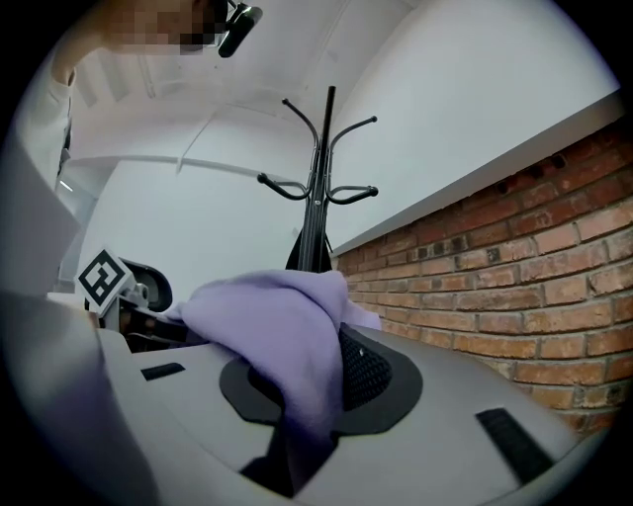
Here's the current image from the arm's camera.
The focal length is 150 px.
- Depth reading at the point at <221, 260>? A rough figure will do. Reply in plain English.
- The estimated depth of the point at <221, 260> from the camera is 1.01 metres.
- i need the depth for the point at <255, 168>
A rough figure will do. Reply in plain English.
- Seen from the camera, the point at <255, 168> lies at a depth of 1.24 metres.
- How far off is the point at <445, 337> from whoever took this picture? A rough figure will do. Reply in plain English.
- The point at <445, 337> has a depth from the camera of 0.33 metres.
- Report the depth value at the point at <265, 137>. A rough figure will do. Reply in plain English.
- Along the camera's viewing axis, the point at <265, 137> is 1.34 metres out.
